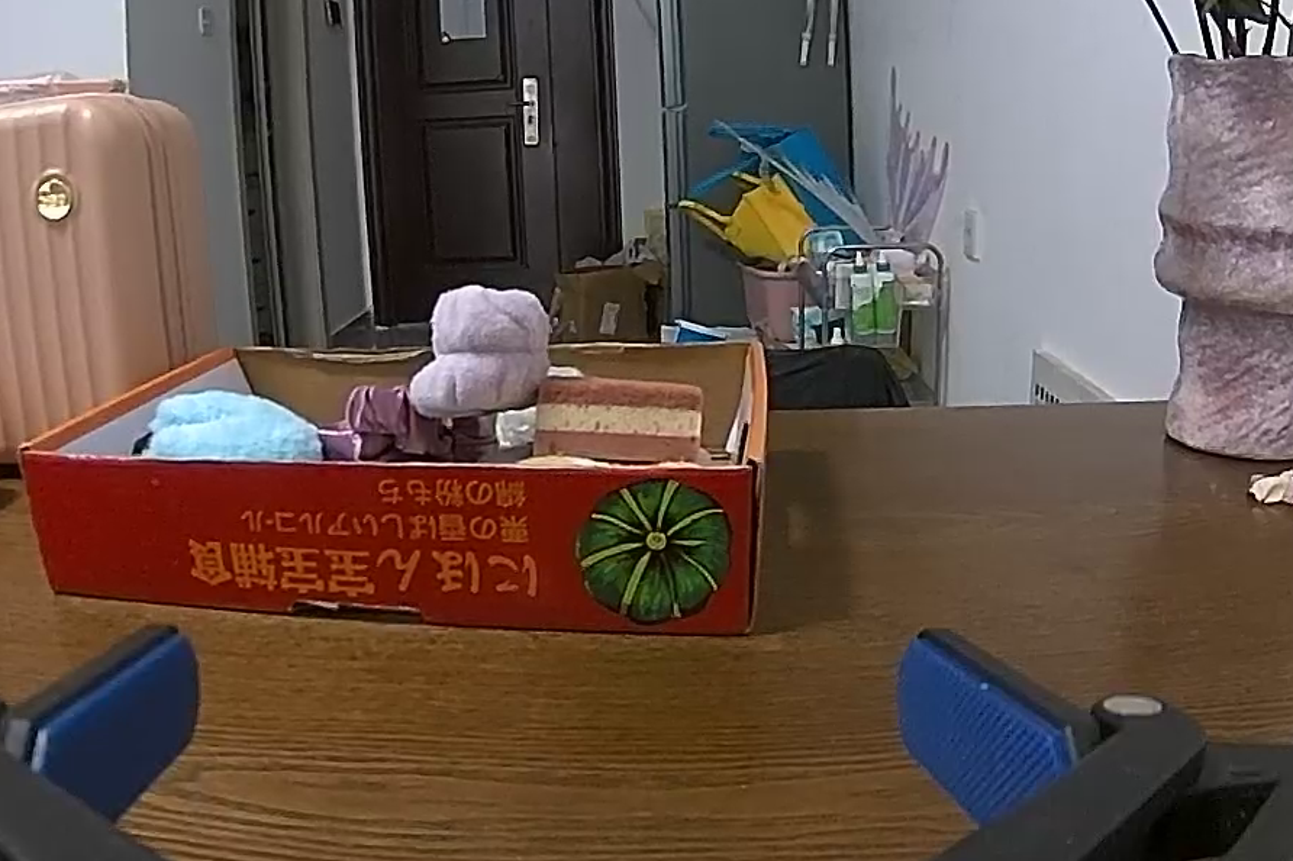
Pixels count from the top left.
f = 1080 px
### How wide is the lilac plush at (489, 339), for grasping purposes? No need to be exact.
5cm.

